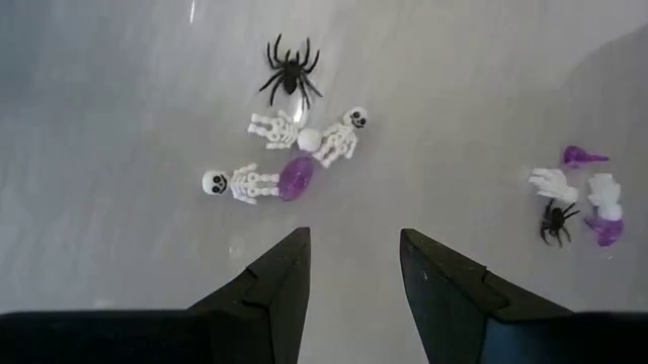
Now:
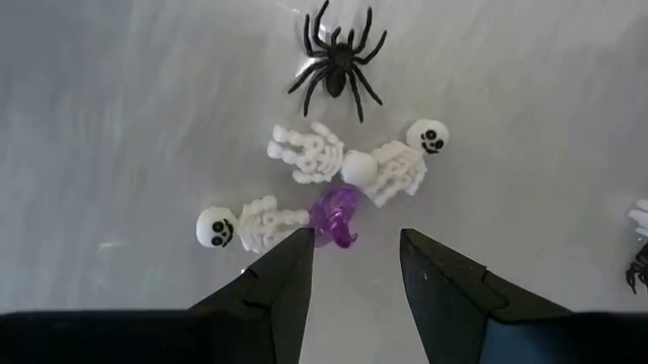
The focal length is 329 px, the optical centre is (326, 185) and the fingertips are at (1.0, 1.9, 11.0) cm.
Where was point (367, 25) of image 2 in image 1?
[307, 48]
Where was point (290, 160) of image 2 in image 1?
[262, 133]
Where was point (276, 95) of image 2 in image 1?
[251, 93]
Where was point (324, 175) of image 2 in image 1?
[285, 144]
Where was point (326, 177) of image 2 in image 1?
[287, 145]
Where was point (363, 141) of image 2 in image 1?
[312, 122]
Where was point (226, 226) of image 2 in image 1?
[222, 179]
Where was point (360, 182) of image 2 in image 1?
[311, 148]
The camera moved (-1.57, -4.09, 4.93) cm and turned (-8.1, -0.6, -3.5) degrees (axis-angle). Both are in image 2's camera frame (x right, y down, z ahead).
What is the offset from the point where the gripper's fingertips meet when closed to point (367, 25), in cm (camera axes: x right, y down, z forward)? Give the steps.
In image 1: (307, 48)
Lens distortion: small
Corrected for the turn = (307, 48) rotated by (8.1, 0.6, 3.5) degrees = (320, -11)
Disparity in x = 320 - 367 = -47 px
Pixels from centre = 320 - 326 = -6 px
Depth = (focal length * move right - pixels from centre * move ahead) / disparity = (329 * (-1.57) - (-6) * 4.93) / (-47) = (-516.53 - (-29.58)) / (-47) = -486.95 / (-47) = 10.4 cm
Right of the camera = (x - centre x) * depth / focal length = (367 - 326) * 10.4 / 329 = 1.3 cm
Down from the camera = (y - centre y) * depth / focal length = (25 - 185) * 10.4 / 329 = -5.1 cm
From the fingertips = (right, down, depth) - fingertips = (1.3, -5.1, 10.4) - (1.0, 1.9, 11.0) = (0.3, -7.0, -0.6) cm
Would closing now pinch that exact spot? no
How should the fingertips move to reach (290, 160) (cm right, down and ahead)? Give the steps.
In image 1: (262, 133)
Lens distortion: small
Corrected for the turn = (262, 133) rotated by (8.1, 0.6, 3.5) degrees = (268, 80)
Disparity in y = 80 - 160 = -80 px
Pixels from centre = 80 - 185 = -105 px
Depth = (focal length * move down - pixels from centre * move ahead) / disparity = (329 * (-4.09) - (-105) * 4.93) / (-80) = (-1345.61 - (-517.65)) / (-80) = -827.96 / (-80) = 10.3 cm
Right of the camera = (x - centre x) * depth / focal length = (290 - 326) * 10.3 / 329 = -1.1 cm
Down from the camera = (y - centre y) * depth / focal length = (160 - 185) * 10.3 / 329 = -0.8 cm
From the fingertips = (right, down, depth) - fingertips = (-1.1, -0.8, 10.3) - (1.0, 1.9, 11.0) = (-2.1, -2.7, -0.7) cm
Would closing now pinch that exact spot? no
